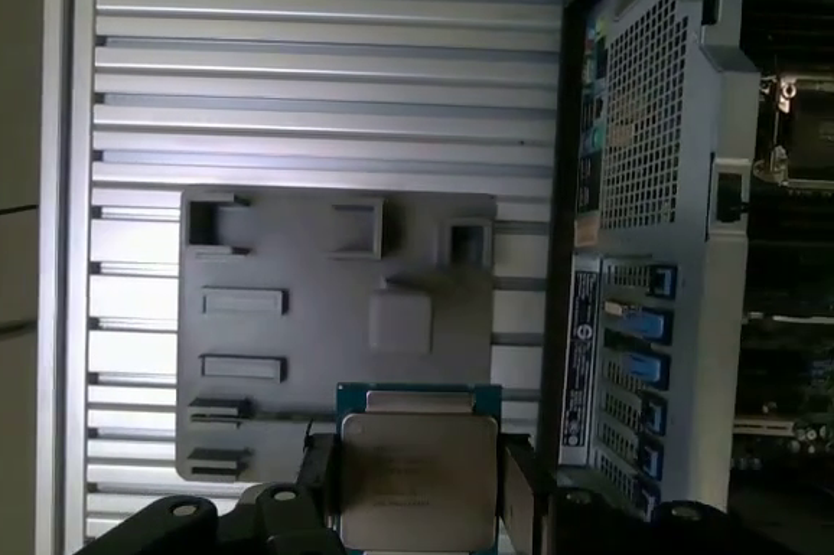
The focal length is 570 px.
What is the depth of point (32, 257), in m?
1.23
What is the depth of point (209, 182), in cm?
39.8
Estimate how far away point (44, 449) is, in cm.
40.6
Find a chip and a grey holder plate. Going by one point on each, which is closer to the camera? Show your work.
Chip: pixel (416, 482), depth: about 15.5 cm
Grey holder plate: pixel (302, 260), depth: about 39.4 cm
Compare the depths: 15.5 < 39.4
Closer to the camera: chip
